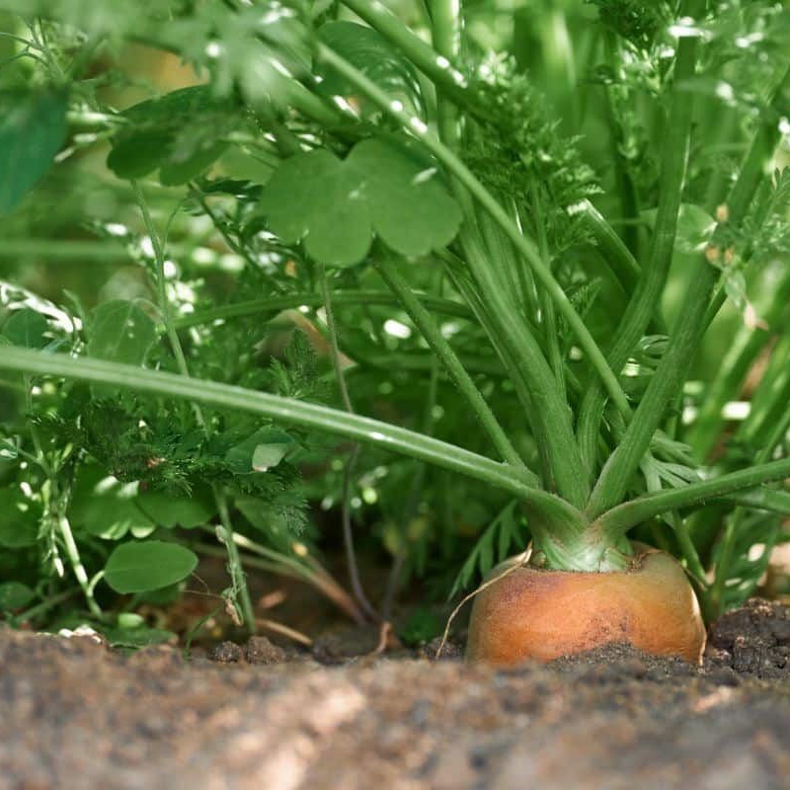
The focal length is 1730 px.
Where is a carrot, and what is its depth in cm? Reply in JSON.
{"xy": [587, 611], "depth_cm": 31.3}
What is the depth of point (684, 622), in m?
0.319
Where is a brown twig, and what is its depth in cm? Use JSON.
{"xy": [480, 588], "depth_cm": 32.9}
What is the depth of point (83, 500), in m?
0.348
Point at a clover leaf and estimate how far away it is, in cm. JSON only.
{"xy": [359, 201], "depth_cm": 29.6}
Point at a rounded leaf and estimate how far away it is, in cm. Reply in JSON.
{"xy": [148, 565], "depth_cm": 33.2}
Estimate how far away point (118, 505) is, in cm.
34.6
